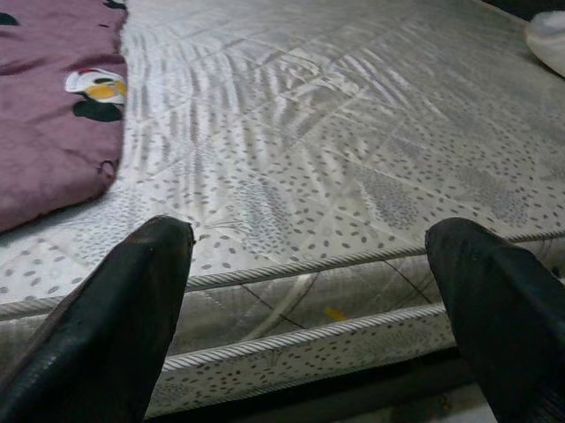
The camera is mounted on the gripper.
### Please determine whether the surface at (185, 199) is closer to the camera than the surface at (392, 129). Return a boolean.
true

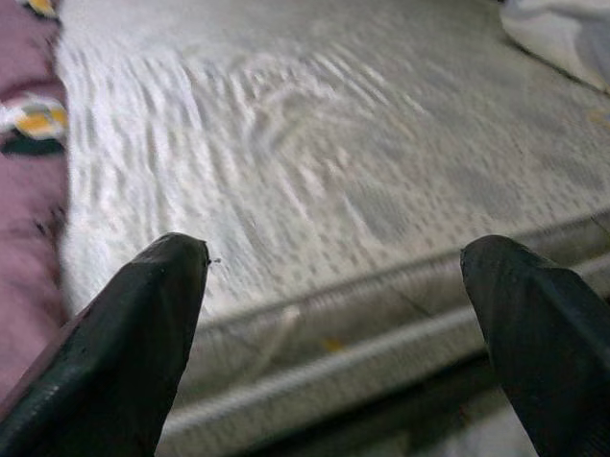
### Please determine whether the surface at (159, 42) is closer to the camera than the surface at (135, 276). Return a boolean.
false

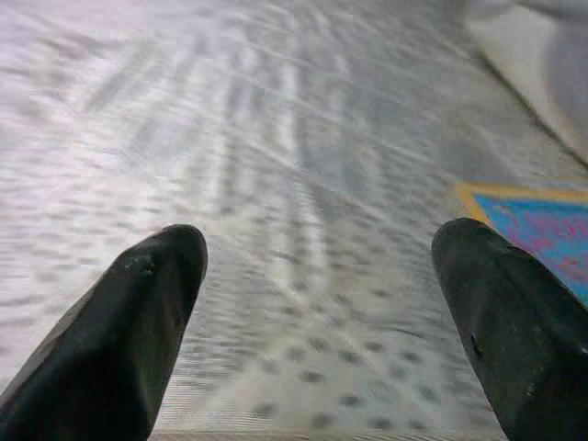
### Please determine whether the surface at (88, 201) is closer to the camera than the surface at (208, 130). Return a boolean.
true

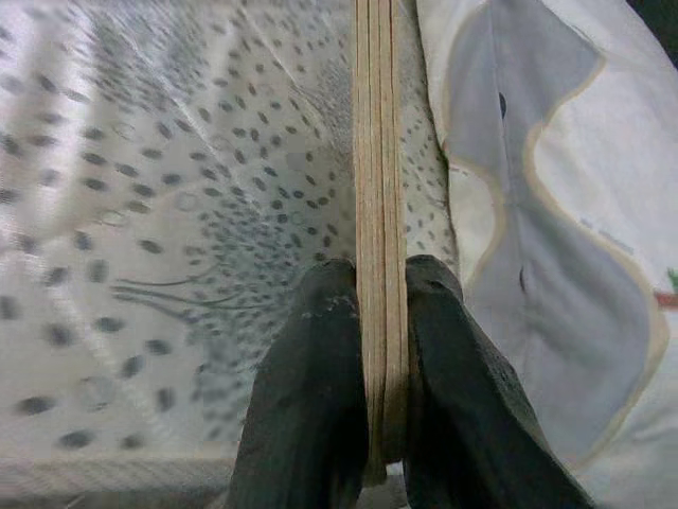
### Please determine whether the surface at (270, 247) is closer to the camera than the surface at (190, 357). Return a boolean.
false

